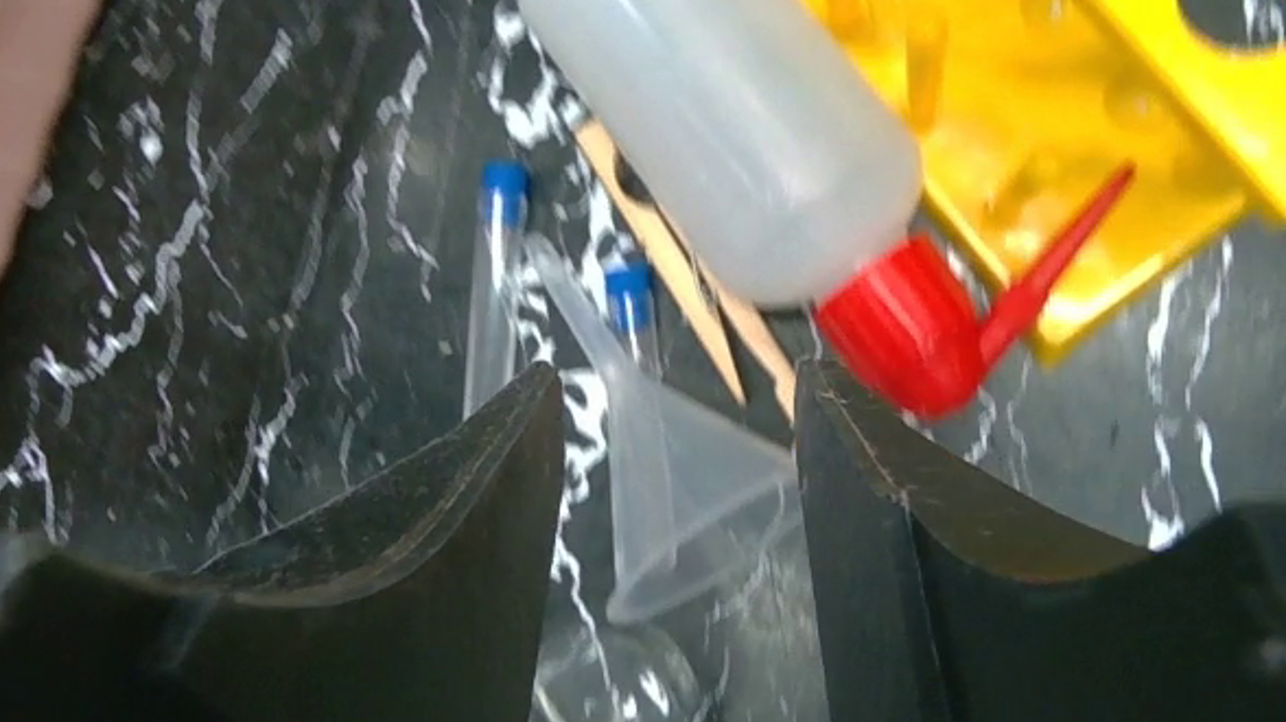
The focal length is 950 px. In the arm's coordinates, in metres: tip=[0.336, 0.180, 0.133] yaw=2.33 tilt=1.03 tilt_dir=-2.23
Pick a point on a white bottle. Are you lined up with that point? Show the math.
White bottle: at (716, 138)
Going straight down, the gripper lands at: (762, 376)
Offset right in the picture ≈ 0.000 m
Offset up in the picture ≈ 0.052 m
Picture right, in the arm's axes = (cos(yaw), sin(yaw)) = (cos(2.33), sin(2.33)) = (-0.688, 0.725)
Picture up, in the arm's axes = (-sin(yaw), cos(yaw)) = (-0.725, -0.688)
Move = offset right × picture right + offset up × picture up = 0.000 × (-0.688, 0.725) + 0.052 × (-0.725, -0.688) = (-0.038, -0.036) m
New position = tip + move = (0.336, 0.180) + (-0.038, -0.036) = (0.298, 0.144) m
Length of the move = √((-0.038)² + (-0.036)²) = 0.052 m
Lined up (within 0.02 m)? 0.052 ≥ 0.02, so no
